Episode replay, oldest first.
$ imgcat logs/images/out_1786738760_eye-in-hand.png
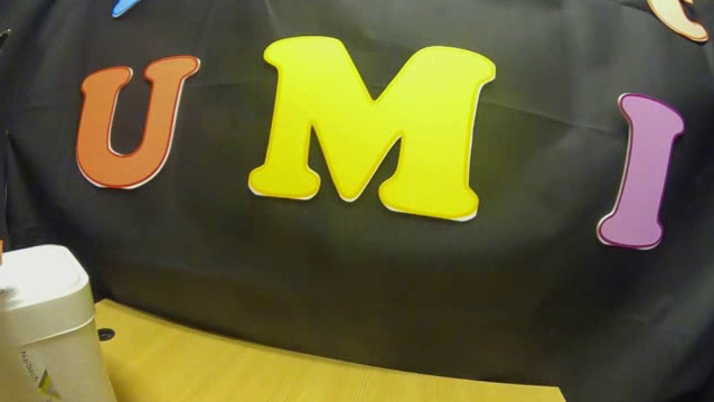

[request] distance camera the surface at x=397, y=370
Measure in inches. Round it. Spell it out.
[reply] twenty-four inches
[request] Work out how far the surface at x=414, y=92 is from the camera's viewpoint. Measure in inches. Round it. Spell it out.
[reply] twenty-one inches
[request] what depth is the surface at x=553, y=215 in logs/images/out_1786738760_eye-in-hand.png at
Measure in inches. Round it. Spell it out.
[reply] twenty inches
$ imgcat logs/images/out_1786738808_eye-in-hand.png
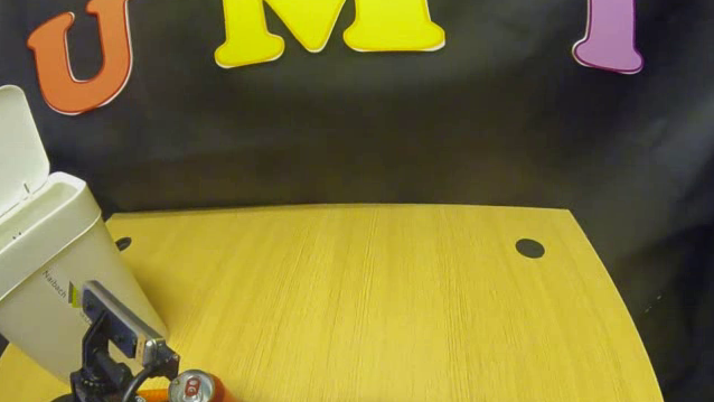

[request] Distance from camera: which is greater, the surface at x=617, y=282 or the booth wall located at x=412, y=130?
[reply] the surface at x=617, y=282
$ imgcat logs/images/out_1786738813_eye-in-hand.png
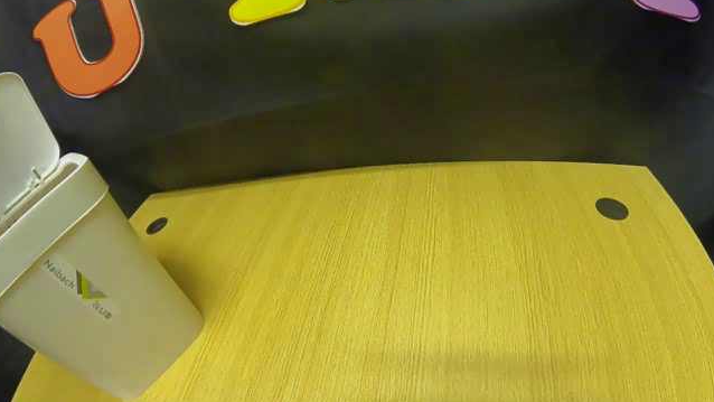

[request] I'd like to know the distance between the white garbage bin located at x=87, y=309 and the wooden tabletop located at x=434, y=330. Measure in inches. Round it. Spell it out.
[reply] fifteen inches
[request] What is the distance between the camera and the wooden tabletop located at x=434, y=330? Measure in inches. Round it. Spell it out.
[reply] fourteen inches
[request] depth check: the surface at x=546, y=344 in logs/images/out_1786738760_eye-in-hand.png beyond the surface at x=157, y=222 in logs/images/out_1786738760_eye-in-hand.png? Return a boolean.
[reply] false
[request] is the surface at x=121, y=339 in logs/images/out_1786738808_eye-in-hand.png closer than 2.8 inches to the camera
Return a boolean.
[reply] false
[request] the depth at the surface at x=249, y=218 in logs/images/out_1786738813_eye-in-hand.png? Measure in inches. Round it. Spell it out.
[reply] twenty-five inches
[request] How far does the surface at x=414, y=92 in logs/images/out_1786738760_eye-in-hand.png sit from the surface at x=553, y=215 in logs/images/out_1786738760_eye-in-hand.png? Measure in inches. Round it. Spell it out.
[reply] twelve inches
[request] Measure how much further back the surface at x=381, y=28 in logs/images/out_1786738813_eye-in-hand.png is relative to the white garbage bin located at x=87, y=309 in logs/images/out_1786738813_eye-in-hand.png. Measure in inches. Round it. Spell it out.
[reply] seven inches
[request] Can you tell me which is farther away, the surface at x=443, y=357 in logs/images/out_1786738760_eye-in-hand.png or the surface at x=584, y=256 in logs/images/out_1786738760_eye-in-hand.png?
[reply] the surface at x=443, y=357 in logs/images/out_1786738760_eye-in-hand.png
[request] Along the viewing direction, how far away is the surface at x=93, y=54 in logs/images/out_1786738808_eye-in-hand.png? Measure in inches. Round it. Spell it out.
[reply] twenty inches
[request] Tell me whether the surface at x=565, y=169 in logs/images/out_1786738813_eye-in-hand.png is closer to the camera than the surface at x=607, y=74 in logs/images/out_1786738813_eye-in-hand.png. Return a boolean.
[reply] false
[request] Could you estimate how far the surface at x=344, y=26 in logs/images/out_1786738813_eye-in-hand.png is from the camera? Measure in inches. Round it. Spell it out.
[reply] eighteen inches
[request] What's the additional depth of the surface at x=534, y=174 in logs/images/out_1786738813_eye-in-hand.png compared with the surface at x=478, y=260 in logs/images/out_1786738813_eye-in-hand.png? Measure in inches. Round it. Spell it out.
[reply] five inches
